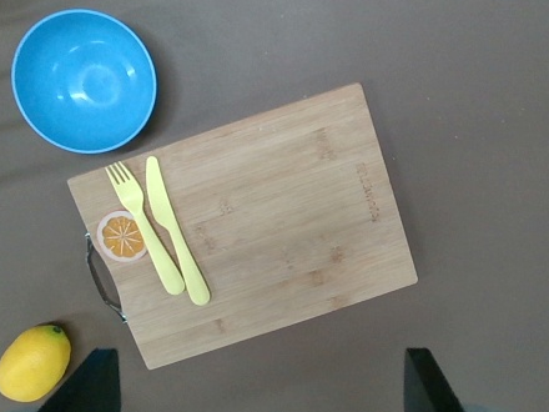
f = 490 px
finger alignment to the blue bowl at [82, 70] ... Left 205 millimetres and up 141 millimetres
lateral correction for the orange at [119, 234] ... Left
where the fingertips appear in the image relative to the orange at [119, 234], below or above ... Below
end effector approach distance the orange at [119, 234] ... 355 millimetres
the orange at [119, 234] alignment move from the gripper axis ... Left 178 millimetres and down 31 millimetres
